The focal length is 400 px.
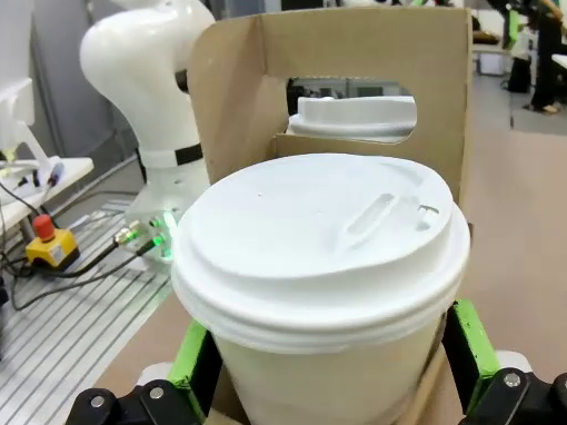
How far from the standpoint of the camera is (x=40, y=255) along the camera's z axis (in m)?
0.668

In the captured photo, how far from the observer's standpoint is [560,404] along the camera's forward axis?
0.072 m

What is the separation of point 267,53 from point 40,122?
126.14 inches

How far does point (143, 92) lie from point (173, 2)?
0.144m

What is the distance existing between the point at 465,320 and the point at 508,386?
1.26 inches

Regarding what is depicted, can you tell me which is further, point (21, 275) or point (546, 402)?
point (21, 275)

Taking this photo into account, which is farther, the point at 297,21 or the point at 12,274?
the point at 12,274

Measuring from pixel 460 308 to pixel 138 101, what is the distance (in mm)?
524

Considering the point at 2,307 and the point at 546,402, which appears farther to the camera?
the point at 2,307

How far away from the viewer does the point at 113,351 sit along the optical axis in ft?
1.663

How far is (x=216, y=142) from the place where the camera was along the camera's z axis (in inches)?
6.73

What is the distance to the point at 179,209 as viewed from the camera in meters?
0.629

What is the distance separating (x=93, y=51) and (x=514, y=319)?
550mm

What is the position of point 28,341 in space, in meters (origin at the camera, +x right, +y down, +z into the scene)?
(-0.409, 0.202, 0.532)

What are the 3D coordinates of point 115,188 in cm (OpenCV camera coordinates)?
(-135.8, -19.0, 306.6)

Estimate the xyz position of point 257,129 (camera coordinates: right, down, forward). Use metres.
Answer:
(-0.013, -0.040, 0.191)

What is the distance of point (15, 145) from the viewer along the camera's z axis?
76.0 centimetres

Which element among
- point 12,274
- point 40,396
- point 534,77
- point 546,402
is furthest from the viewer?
point 534,77

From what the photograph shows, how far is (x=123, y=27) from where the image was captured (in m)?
0.466

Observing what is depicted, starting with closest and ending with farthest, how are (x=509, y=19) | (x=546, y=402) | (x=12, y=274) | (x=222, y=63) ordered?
(x=546, y=402) → (x=222, y=63) → (x=509, y=19) → (x=12, y=274)

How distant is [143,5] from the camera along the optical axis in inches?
20.46

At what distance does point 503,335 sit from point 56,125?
3.361 metres

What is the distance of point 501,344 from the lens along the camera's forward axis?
10.05 inches
